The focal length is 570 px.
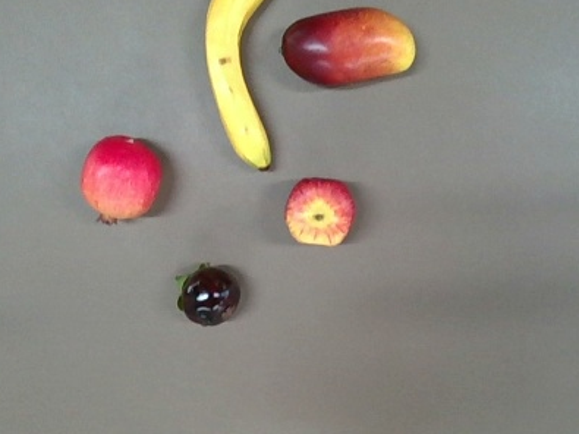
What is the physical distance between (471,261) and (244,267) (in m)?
0.241

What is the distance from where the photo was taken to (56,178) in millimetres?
607

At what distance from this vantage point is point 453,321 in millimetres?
602

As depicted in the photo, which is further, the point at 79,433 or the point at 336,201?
the point at 79,433

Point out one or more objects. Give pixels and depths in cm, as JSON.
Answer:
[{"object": "small dark round fruit", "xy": [211, 295], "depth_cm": 56.5}, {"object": "plain red round fruit", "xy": [120, 178], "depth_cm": 53.8}, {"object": "red-and-yellow oval fruit", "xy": [346, 46], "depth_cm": 52.3}]

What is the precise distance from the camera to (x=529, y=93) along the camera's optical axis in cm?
56.9

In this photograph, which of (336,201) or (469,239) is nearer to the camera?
(336,201)

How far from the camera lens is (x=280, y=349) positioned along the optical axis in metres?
0.618

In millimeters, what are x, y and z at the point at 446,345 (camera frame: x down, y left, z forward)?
(140, -172, 606)

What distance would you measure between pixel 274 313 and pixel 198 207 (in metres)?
0.139

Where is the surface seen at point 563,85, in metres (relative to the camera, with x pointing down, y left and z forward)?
(-0.129, -0.271, 0.566)

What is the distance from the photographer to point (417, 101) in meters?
0.577

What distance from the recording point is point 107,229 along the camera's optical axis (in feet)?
2.005

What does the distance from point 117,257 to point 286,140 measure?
21.9 cm

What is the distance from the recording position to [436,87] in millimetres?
574

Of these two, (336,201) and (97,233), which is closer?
(336,201)

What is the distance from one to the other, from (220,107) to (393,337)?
0.300 metres

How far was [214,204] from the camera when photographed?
0.602 metres
